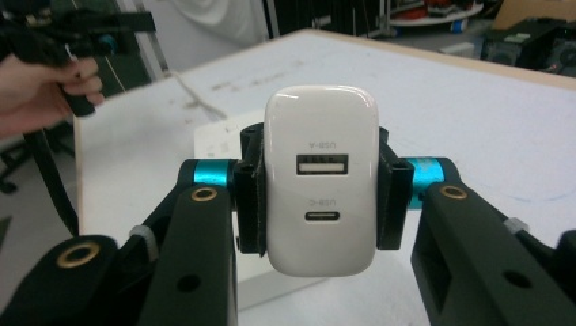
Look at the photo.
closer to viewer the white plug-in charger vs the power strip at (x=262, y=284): the white plug-in charger
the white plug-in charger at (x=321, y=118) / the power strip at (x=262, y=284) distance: 13.1 centimetres
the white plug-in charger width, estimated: 3.3 centimetres
